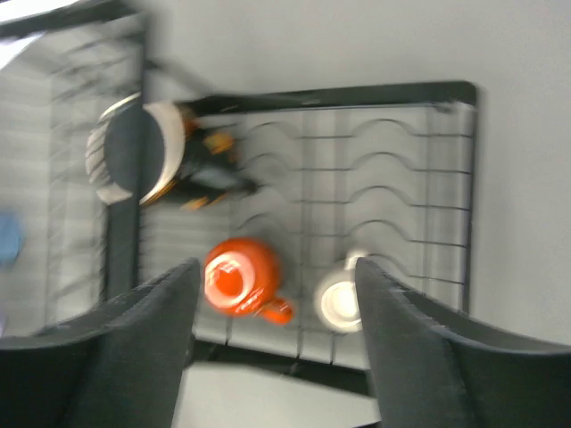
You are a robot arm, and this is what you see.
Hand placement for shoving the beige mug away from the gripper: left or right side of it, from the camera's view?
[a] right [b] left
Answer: [b]
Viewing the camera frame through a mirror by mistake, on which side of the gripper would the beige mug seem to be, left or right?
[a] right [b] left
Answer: [b]
